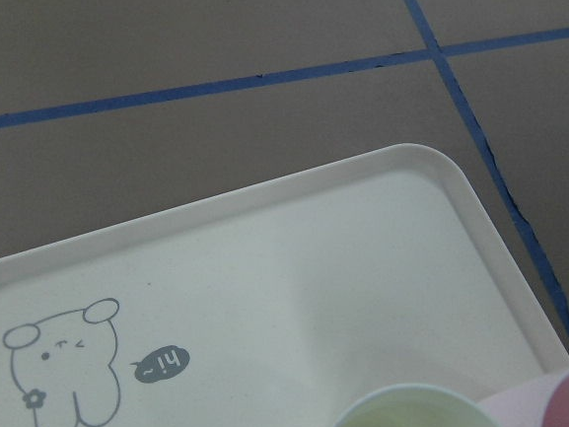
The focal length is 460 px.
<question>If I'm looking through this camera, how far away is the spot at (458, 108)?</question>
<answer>Approx. 322mm</answer>
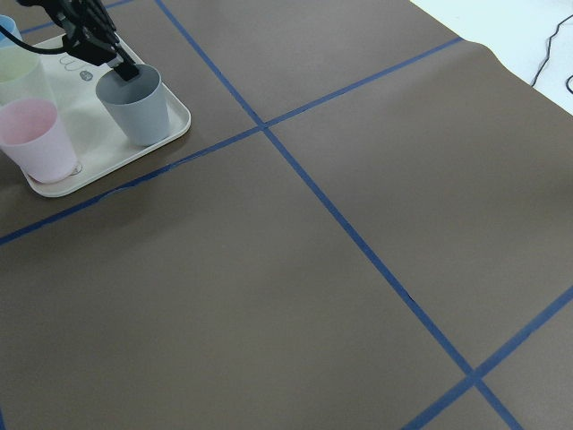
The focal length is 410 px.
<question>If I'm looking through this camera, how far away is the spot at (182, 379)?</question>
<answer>Approx. 397mm</answer>
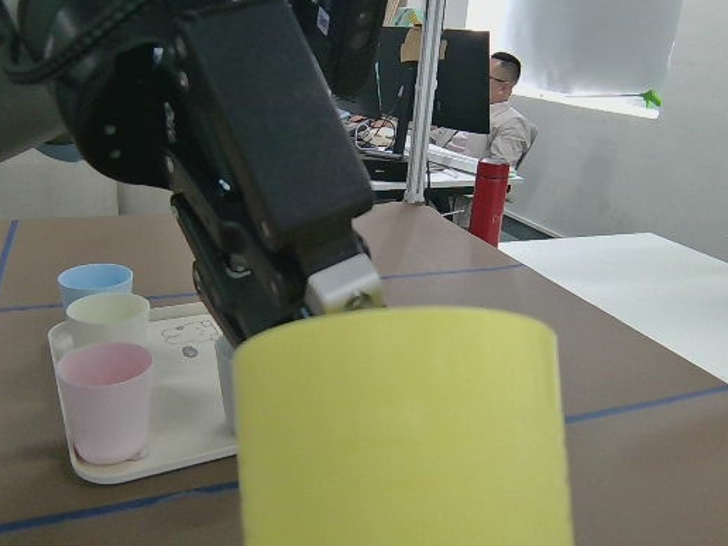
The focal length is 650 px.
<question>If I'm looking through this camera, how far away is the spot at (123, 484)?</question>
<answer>Approx. 528mm</answer>
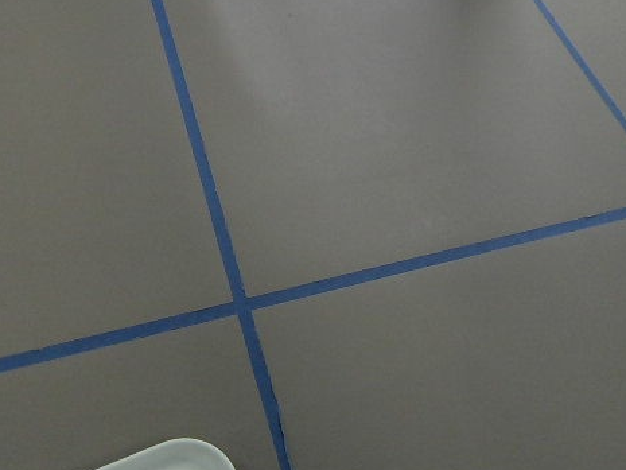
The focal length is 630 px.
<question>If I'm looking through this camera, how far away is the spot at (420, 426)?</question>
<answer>Approx. 416mm</answer>
